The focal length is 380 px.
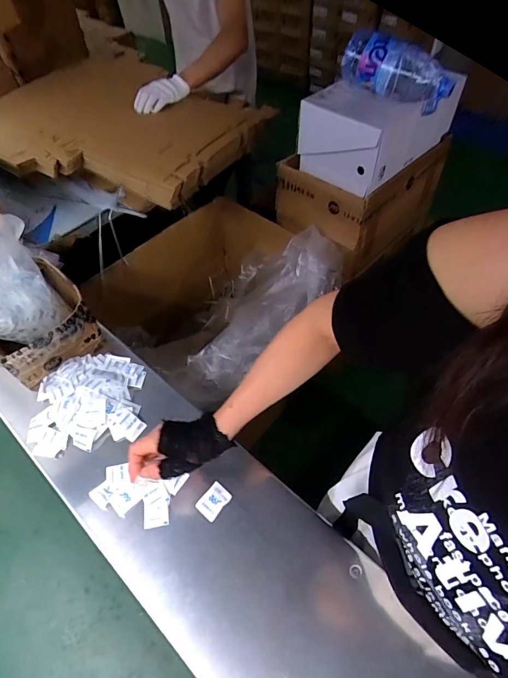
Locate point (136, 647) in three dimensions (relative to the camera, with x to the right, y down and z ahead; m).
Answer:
(-0.150, 0.396, 0.481)

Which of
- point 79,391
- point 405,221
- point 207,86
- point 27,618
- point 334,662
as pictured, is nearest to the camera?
point 334,662

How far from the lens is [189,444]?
461 mm

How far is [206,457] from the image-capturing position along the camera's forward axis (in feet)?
1.54

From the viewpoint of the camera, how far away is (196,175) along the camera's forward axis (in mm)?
887

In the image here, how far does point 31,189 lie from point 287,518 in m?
1.06

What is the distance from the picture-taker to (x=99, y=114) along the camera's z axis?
1.08 metres

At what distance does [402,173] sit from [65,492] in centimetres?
96.3

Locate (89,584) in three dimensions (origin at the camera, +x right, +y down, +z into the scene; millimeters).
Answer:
(-230, 342, 524)

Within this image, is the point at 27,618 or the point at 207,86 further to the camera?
the point at 207,86

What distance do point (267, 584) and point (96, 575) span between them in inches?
9.60

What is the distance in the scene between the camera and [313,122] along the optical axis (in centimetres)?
84.8

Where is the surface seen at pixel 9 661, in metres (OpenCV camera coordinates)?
(-0.313, 0.412, 0.480)

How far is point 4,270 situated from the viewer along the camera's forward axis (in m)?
0.65

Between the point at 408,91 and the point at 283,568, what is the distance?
951 mm

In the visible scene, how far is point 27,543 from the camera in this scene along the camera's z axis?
56.0 centimetres

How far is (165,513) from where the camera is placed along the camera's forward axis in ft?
1.77

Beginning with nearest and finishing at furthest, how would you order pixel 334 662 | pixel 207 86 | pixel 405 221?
pixel 334 662, pixel 405 221, pixel 207 86

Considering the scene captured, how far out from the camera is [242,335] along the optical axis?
2.795 feet

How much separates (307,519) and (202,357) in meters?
0.42

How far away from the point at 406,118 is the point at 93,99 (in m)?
0.85

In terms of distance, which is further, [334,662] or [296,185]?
[296,185]

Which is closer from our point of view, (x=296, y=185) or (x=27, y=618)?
(x=27, y=618)
